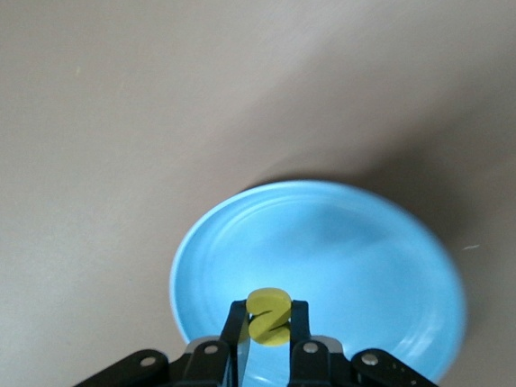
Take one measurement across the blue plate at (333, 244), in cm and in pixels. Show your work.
True size ≈ 18.1 cm
Opposite edges: (178, 249), (462, 294)
Apparent size = √((462 - 178)² + (294 - 249)²) = 288 px
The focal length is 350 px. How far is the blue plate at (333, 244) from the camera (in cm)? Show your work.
Depth = focal length · true size / apparent size = 350 · 18.1 / 288 = 22.0 cm
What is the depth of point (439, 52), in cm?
18.7
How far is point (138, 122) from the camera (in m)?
0.230
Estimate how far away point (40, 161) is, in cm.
25.4
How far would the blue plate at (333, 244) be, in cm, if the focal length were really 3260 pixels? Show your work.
Depth = focal length · true size / apparent size = 3260 · 18.1 / 288 = 204.9 cm
